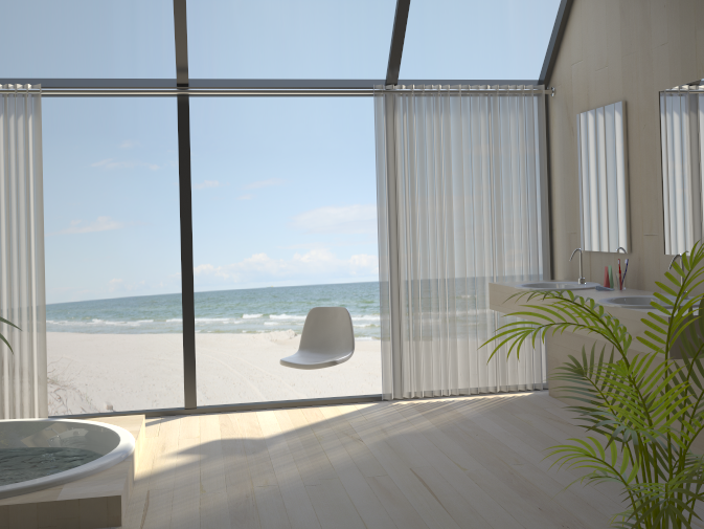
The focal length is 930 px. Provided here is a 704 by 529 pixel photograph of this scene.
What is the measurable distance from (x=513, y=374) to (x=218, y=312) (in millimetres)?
10549

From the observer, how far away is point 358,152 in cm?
1633

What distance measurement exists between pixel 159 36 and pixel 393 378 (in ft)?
37.2

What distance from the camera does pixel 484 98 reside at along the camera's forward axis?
6.17 m

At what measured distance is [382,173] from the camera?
19.9ft

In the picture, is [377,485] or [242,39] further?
[242,39]

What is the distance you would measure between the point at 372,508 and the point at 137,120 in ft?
42.4

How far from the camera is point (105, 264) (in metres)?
15.8

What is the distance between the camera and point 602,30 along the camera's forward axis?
5444mm

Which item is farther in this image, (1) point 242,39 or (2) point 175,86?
(1) point 242,39

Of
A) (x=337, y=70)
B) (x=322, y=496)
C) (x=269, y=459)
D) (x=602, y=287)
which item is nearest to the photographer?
(x=322, y=496)

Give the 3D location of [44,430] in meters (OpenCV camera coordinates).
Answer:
(-1.68, 0.90, 5.23)

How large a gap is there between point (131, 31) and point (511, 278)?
11.4 meters

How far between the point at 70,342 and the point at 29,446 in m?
10.8

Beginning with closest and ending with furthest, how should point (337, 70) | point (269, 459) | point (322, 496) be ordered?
1. point (322, 496)
2. point (269, 459)
3. point (337, 70)

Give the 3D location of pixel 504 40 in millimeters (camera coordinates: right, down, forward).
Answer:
(2695, -3949, 16036)

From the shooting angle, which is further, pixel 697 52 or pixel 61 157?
pixel 61 157

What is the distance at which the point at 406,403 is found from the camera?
20.2ft

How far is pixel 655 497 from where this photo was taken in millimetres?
2366

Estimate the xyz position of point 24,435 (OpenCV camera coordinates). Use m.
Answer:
(-1.80, 0.93, 5.25)

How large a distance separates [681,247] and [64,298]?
12649 millimetres

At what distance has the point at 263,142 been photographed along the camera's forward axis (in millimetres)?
16239

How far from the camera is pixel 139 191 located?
15905 mm
